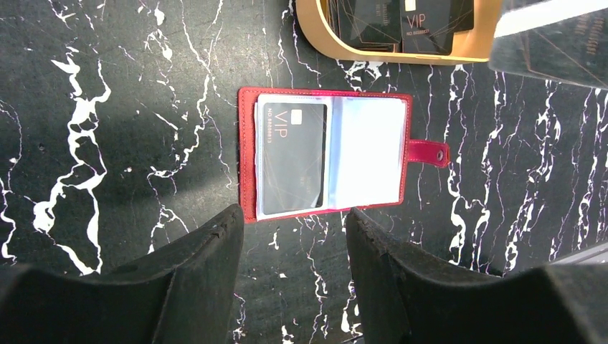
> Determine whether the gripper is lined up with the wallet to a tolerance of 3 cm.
No
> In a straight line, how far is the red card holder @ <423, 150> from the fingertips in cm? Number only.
18.3
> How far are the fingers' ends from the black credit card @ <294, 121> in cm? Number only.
10.4
